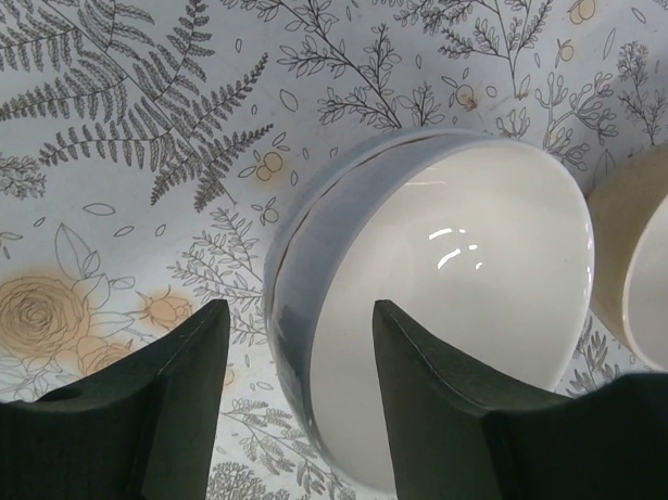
The side-to-side move that centers the gripper on the flower-patterned beige bowl at (655, 191) is 0.14 m to the right.
Depth-wise, along the approach, the flower-patterned beige bowl at (655, 191) lies in front of the fingers by 0.06 m.
